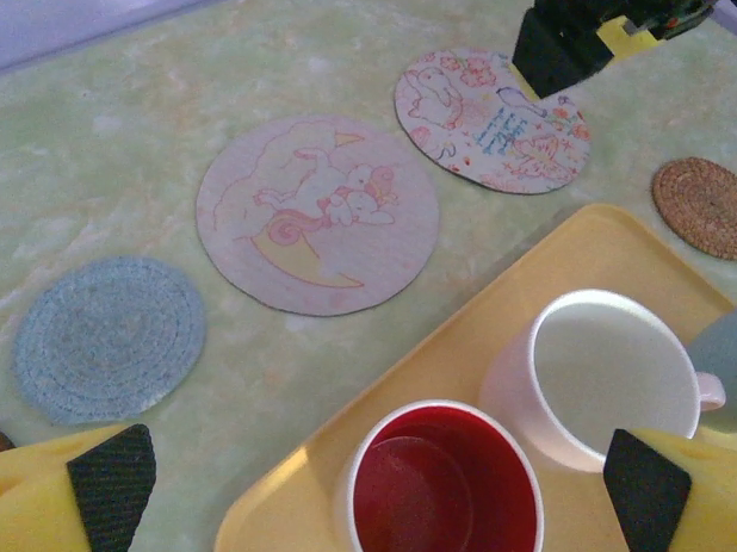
(1) What's the depth of the tray at (468, 348) in this frame?
Solution: It's 31.2cm away.
(2) How far away from the viewer does the unicorn coaster at (315, 215) sit?
Solution: 34.7cm.
(3) Distance from the white cup at (611, 376) to the red cup at (443, 491)?
Solution: roughly 11.2cm
(4) How far away from the viewer does the white cup at (611, 376) sit?
Solution: The depth is 25.1cm.
(5) Tell me if the spot at (726, 371) is beyond 70cm from the camera. Write 1 for yes and 0 for no.
Solution: 0
(6) Work out whether the spot at (110, 385) or the spot at (714, 316) is the more distant one.
Solution: The spot at (714, 316), by depth.
